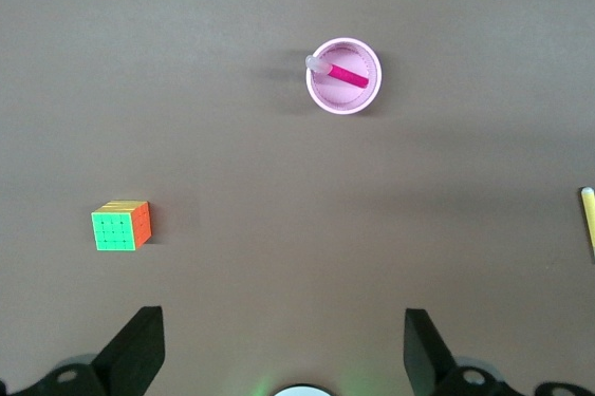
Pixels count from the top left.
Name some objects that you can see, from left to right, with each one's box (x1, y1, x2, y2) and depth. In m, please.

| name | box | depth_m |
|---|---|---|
| rubik's cube | [92, 201, 151, 251] | 0.588 |
| pink marker | [306, 55, 369, 89] | 0.475 |
| pink cup | [306, 38, 382, 115] | 0.583 |

